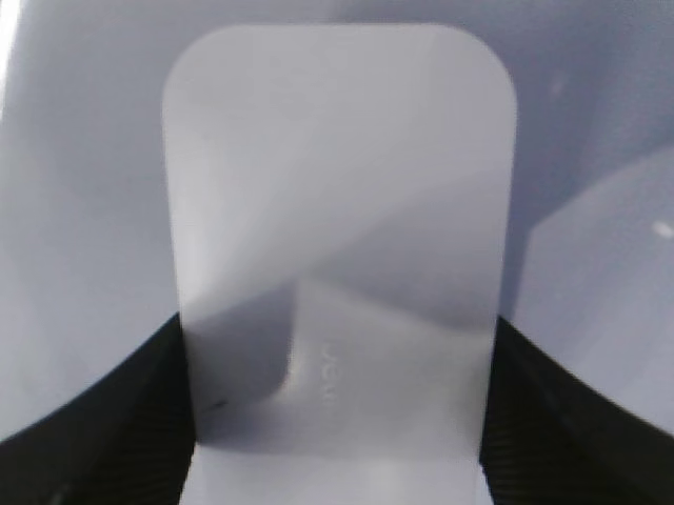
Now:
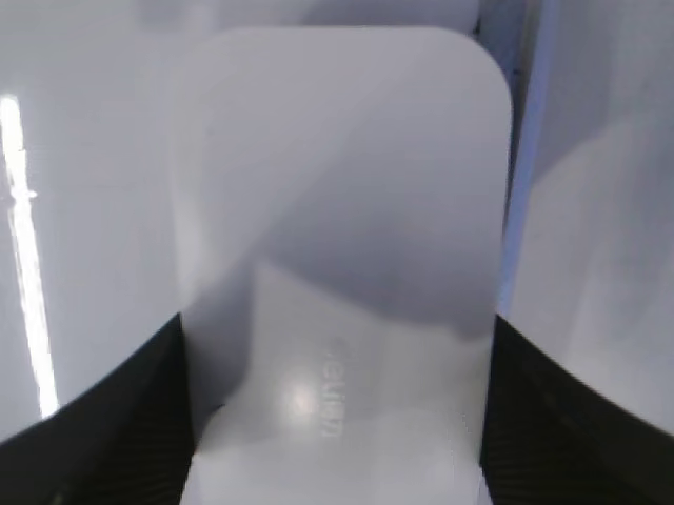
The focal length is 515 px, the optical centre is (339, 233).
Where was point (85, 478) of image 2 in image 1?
on the gripper
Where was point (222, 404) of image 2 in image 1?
moved
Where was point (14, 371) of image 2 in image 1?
[655, 308]
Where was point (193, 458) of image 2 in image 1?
moved
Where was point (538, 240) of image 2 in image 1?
out of view
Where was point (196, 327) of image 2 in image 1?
moved
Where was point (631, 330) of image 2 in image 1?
out of view
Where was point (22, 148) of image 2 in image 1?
out of view
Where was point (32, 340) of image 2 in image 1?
out of view
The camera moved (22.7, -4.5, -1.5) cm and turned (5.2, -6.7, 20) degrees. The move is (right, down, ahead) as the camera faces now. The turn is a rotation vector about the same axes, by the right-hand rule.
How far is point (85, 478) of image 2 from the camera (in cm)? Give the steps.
Match in image 1: it moves with the camera, so can't triangulate
Estimated depth ≈ 6.2 cm
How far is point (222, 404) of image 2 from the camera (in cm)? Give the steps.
Match in image 1: it moved, so can't triangulate
Estimated depth ≈ 10.5 cm
